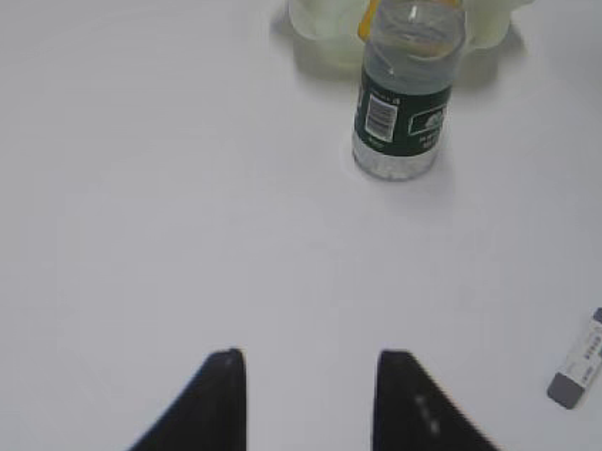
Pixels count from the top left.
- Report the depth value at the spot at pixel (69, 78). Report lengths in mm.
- ~533 mm
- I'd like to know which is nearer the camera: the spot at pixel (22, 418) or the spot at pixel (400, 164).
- the spot at pixel (22, 418)
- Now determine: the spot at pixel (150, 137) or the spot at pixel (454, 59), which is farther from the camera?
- the spot at pixel (150, 137)
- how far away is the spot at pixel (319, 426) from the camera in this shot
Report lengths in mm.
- ~362 mm
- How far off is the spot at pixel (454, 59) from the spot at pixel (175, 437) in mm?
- ~361 mm
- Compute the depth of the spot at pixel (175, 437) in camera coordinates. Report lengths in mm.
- ~88 mm
